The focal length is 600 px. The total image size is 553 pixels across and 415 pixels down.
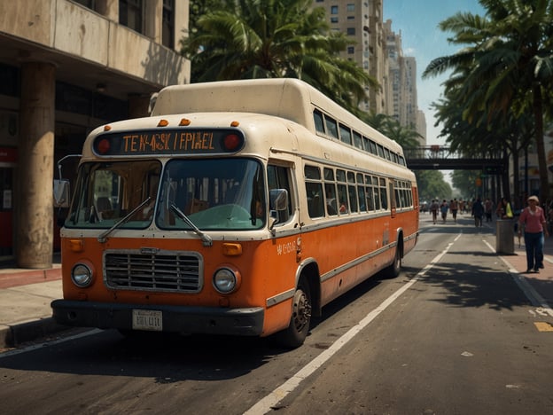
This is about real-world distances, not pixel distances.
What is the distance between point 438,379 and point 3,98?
12628 millimetres

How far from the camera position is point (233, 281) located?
5.88 m

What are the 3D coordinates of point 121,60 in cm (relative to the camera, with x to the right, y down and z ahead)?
(-405, -384, 1563)

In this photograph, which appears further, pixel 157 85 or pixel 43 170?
pixel 157 85

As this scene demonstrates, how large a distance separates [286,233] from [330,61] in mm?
19775

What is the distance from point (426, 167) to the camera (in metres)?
78.8

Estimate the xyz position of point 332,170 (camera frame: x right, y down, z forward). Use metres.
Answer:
(0.81, -0.53, 8.65)

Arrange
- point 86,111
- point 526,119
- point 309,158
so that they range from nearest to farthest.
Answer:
1. point 309,158
2. point 86,111
3. point 526,119

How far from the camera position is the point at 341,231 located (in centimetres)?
889

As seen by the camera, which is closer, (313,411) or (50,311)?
(313,411)

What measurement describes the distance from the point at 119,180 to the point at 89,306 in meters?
1.40

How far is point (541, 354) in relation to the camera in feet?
23.0

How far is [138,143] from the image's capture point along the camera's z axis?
6477mm

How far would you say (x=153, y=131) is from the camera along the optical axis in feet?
21.2

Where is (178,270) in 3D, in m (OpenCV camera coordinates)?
(-0.99, 0.64, 6.07)

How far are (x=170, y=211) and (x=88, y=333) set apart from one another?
118 inches

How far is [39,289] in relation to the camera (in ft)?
36.6

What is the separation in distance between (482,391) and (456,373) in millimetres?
597

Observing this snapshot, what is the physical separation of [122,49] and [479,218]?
34.2m

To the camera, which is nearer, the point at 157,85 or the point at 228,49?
the point at 157,85

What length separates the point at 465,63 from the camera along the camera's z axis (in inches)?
1128

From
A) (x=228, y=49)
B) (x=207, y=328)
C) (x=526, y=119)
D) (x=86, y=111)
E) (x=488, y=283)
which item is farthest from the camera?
(x=526, y=119)

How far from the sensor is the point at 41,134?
14195 millimetres
